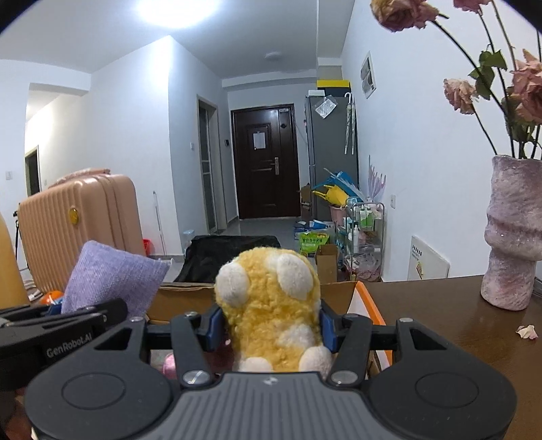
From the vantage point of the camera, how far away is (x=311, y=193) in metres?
2.754

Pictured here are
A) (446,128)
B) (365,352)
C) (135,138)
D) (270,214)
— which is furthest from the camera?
(270,214)

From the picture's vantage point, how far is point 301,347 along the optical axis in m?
0.102

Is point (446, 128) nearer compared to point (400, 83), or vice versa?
point (446, 128)

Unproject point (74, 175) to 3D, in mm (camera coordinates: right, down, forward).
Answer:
(-406, -142, 386)

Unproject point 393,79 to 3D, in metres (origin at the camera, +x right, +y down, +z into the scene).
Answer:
(0.744, -1.005, 1.162)

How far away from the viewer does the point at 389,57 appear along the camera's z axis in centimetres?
112.5

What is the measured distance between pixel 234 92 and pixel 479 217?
15.099ft

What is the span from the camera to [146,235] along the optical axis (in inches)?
105.86

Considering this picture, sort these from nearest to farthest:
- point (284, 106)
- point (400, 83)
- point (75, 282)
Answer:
point (75, 282)
point (400, 83)
point (284, 106)

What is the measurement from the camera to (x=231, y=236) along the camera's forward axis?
4.053 feet

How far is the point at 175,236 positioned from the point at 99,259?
2633 millimetres

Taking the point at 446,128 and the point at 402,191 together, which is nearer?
the point at 446,128

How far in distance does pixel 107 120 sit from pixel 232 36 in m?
1.851

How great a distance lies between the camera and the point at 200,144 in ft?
10.362

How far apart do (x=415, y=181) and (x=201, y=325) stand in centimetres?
136.2

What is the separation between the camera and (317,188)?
8.696ft

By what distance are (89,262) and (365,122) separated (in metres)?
2.452

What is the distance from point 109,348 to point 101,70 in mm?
3805

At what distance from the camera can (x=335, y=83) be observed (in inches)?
97.23

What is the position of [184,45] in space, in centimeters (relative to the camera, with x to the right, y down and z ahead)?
(-111.0, -253.1, 231.1)

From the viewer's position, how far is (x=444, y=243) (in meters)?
0.874
